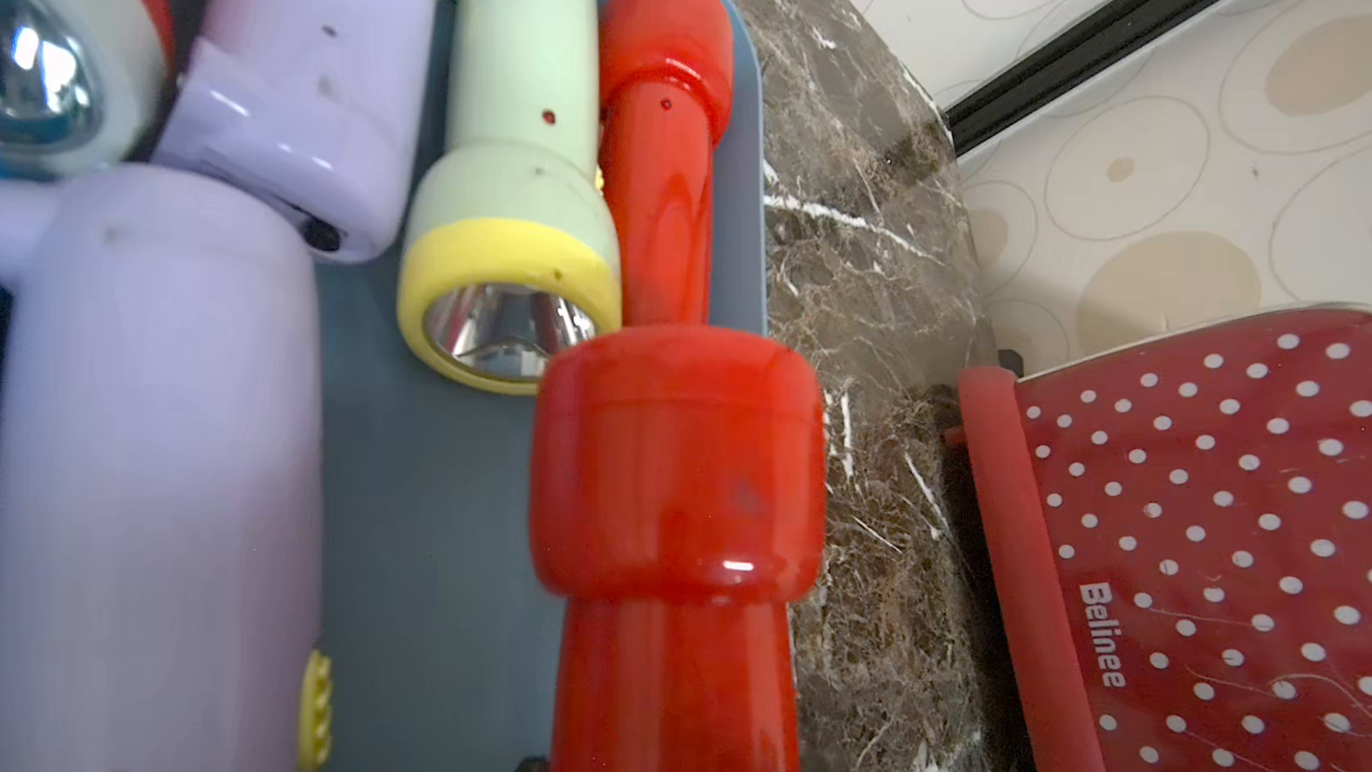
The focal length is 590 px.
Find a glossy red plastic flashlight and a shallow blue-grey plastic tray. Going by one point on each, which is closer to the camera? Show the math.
Glossy red plastic flashlight: at (678, 476), depth ~ 7.2 cm
Shallow blue-grey plastic tray: at (440, 607), depth ~ 12.9 cm
Compare the depths: 7.2 < 12.9
Answer: glossy red plastic flashlight
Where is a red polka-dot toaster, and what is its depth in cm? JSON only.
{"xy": [1247, 484], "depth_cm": 24.6}
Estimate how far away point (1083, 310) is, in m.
0.47
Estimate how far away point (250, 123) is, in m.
0.09
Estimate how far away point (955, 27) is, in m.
0.47
